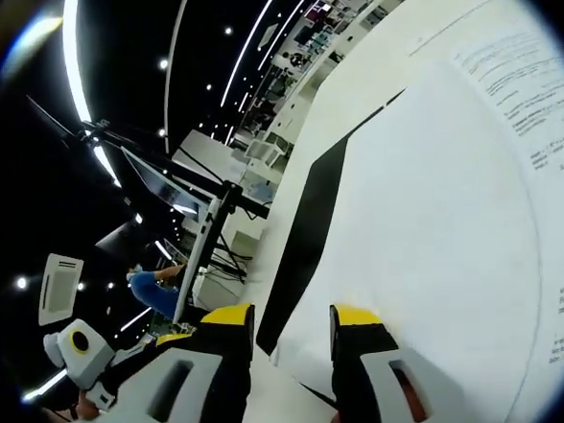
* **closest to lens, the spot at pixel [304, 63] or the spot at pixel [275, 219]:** The spot at pixel [275, 219].
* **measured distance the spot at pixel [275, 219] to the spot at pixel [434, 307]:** 375 mm.
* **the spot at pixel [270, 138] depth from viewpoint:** 3049 mm.
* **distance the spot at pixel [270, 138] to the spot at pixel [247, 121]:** 2289 mm.
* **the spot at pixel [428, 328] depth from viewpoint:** 68 mm.
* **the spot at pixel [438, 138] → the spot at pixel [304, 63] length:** 5365 mm.
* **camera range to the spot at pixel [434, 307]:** 72 mm.
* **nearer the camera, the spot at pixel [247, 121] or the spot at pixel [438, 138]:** The spot at pixel [438, 138].
